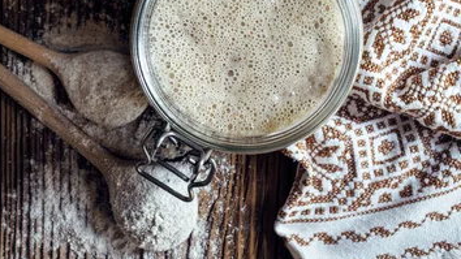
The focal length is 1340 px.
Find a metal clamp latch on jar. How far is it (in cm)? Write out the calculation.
Location: (179, 164)
Edges: (143, 138), (207, 184)
Span in the image = √((207 - 143)² + (184 - 138)²) = 79 px
True span ≈ 3.3 cm
Depth = focal length · true span / span in the image = 1340 · 3.3 / 79 = 56.0 cm
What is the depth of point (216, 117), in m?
0.553
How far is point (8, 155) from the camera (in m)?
0.597
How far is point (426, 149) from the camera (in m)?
0.582
